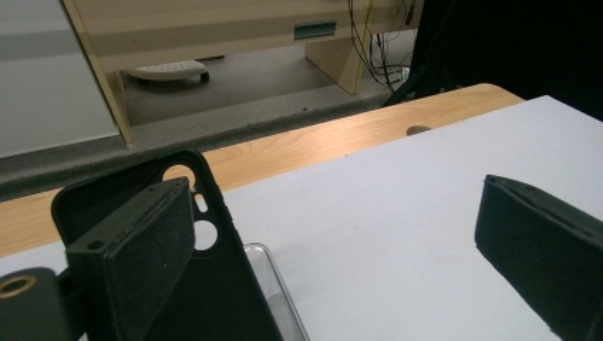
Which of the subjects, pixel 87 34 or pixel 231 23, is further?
pixel 231 23

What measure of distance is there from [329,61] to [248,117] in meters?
0.663

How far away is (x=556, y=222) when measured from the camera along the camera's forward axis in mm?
63

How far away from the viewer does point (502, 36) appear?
1.227m

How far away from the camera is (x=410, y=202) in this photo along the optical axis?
0.323m

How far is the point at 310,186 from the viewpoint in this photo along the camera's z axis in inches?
13.10

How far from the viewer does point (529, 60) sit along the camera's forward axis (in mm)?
1163

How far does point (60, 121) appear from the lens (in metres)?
1.146

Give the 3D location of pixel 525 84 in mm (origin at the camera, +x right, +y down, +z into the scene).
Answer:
(875, -337, 1201)

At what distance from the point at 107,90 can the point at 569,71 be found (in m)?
1.659

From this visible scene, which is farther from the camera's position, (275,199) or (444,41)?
(444,41)

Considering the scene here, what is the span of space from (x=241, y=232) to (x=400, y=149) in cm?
22.2

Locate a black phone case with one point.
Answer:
(177, 283)

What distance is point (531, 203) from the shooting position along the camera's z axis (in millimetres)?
70

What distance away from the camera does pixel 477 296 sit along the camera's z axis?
9.83 inches

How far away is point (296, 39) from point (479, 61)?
2.674 ft

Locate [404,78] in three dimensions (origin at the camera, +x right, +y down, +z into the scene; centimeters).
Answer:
(62.1, -55.7, 187.1)

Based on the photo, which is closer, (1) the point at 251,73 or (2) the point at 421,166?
(2) the point at 421,166
